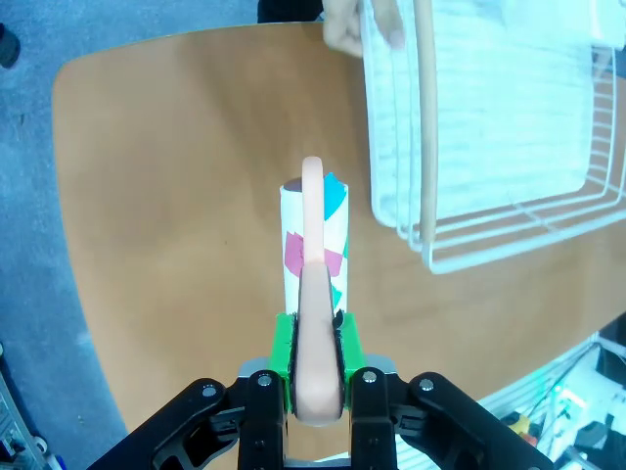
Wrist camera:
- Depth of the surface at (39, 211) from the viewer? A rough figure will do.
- around 99 cm
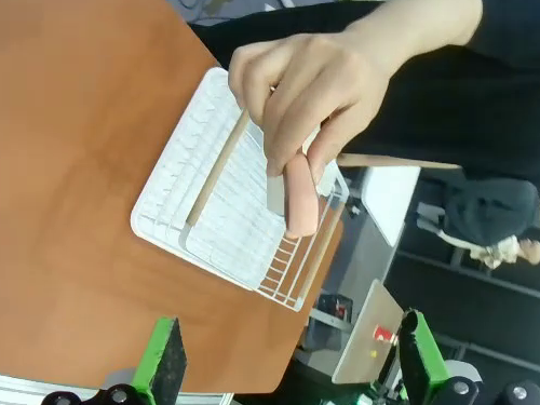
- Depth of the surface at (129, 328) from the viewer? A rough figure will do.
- around 61 cm
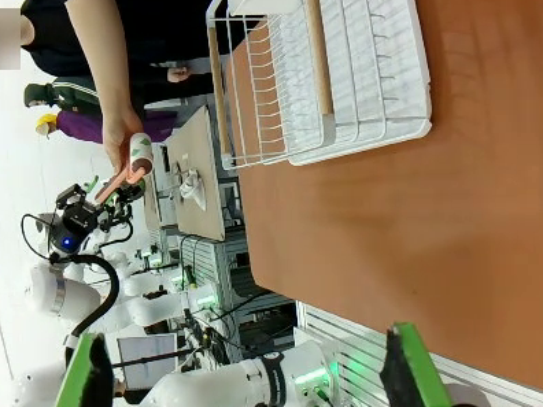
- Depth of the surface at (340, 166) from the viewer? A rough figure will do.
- around 82 cm
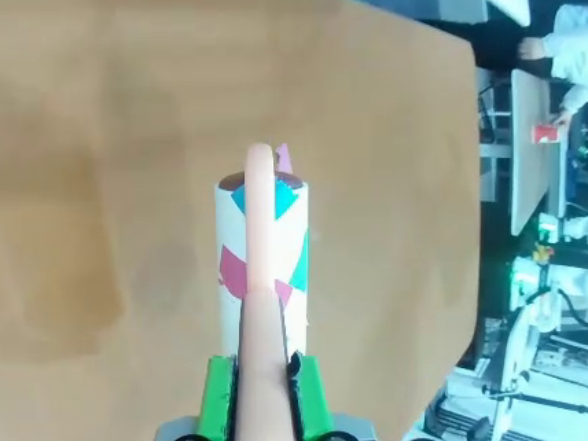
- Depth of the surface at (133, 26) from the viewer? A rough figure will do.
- around 26 cm
